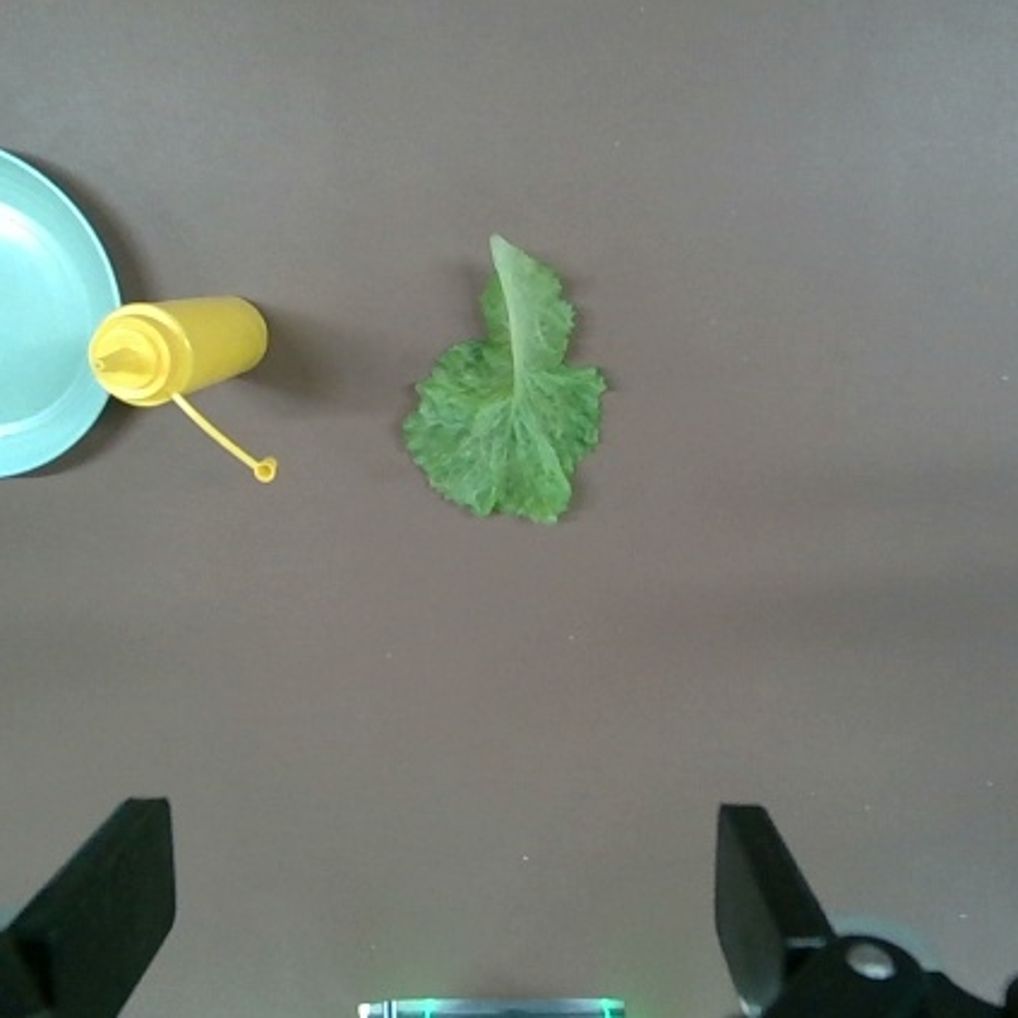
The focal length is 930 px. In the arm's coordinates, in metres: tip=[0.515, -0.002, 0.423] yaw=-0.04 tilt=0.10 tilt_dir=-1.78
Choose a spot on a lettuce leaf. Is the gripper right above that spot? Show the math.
Lettuce leaf: pixel (500, 430)
Spot straight below the gripper: (502, 441)
Gap right in the picture ≈ 0.000 m
Gap up in the picture ≈ 0.007 m
Picture right, in the arm's axes = (cos(yaw), sin(yaw)) = (cos(-0.04), sin(-0.04)) = (0.999, -0.040)
Picture up, in the arm's axes = (-sin(yaw), cos(yaw)) = (0.040, 0.999)
Move = gap right × picture right + gap up × picture up = 0.000 × (0.999, -0.040) + 0.007 × (0.040, 0.999) = (0.000, 0.007) m
Target = tip + move = (0.515, -0.002) + (0.000, 0.007) = (0.515, 0.005) m
Distance to move = √(0.000² + 0.007²) = 0.007 m
Lined up (within 0.02 m)? 0.007 < 0.02, so yes
